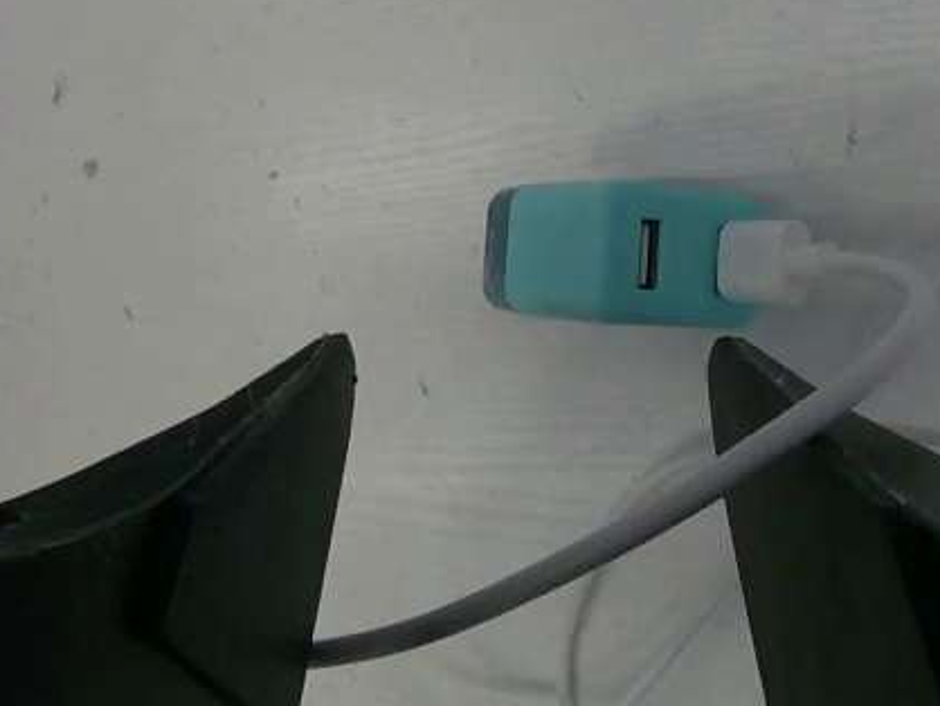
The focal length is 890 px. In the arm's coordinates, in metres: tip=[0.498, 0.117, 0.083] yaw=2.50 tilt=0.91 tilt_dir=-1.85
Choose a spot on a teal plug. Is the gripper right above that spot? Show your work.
Teal plug: pixel (581, 250)
Spot straight below the gripper: (584, 338)
Error right in the picture ≈ 0.001 m
Error up in the picture ≈ 0.017 m
Picture right, in the arm's axes = (cos(yaw), sin(yaw)) = (cos(2.50), sin(2.50)) = (-0.801, 0.598)
Picture up, in the arm's axes = (-sin(yaw), cos(yaw)) = (-0.598, -0.801)
Move = error right · picture right + error up · picture up = 0.001 · (-0.801, 0.598) + 0.017 · (-0.598, -0.801) = (-0.011, -0.013) m
Target = tip + move = (0.498, 0.117) + (-0.011, -0.013) = (0.487, 0.104) m
Distance to move = √((-0.011)² + (-0.013)²) = 0.017 m
Lined up (within 0.02 m)? 0.017 < 0.02, so yes
